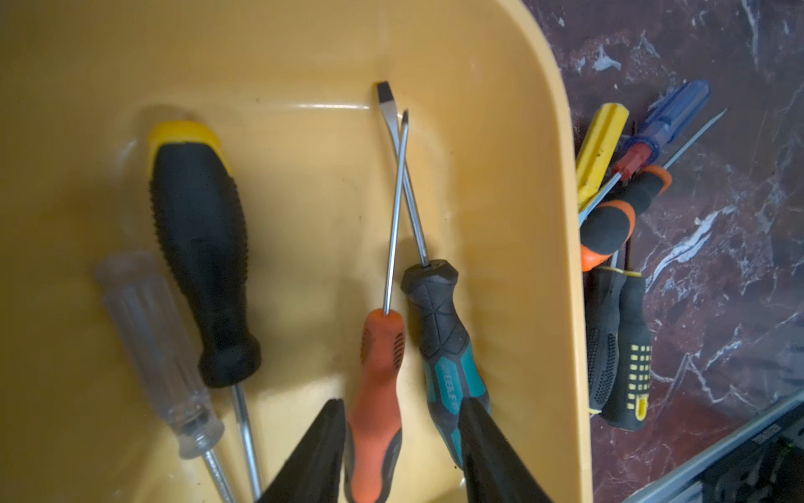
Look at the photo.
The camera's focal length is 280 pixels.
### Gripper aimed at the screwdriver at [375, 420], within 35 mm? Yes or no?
Yes.

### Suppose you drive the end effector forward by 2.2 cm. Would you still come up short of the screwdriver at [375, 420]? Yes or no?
No.

